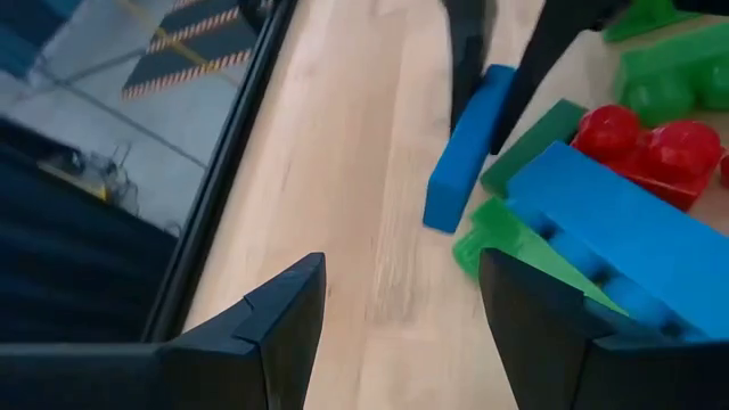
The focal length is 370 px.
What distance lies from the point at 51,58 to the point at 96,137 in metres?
2.384

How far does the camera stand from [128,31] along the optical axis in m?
3.562

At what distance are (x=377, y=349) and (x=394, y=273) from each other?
0.047 meters

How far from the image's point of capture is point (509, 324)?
92 mm

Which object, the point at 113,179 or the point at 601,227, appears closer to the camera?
the point at 601,227

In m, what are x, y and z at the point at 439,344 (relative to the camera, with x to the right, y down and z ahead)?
(0.040, 0.076, 0.206)

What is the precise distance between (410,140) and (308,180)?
0.092 meters

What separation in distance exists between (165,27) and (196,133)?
5.698 ft

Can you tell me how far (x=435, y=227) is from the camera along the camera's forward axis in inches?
6.05

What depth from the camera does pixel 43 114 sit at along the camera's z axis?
3.457 metres

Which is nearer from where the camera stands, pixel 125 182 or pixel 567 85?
pixel 567 85

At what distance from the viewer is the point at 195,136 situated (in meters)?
2.124

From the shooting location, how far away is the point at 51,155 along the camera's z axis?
2.474 m

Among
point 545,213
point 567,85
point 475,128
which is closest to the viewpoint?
point 475,128

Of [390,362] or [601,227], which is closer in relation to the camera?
[601,227]

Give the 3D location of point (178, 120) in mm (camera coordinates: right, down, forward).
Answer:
(-1186, -558, 2300)

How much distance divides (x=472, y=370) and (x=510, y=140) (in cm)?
14.7

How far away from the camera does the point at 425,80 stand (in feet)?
1.015

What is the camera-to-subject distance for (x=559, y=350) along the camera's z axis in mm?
72

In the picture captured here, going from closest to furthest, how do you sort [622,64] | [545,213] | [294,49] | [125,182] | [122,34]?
1. [545,213]
2. [622,64]
3. [294,49]
4. [125,182]
5. [122,34]

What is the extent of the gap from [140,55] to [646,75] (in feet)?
12.504

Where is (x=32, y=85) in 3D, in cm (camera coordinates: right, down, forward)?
(-345.8, -127.1, 377.4)

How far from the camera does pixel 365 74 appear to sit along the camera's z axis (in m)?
0.346
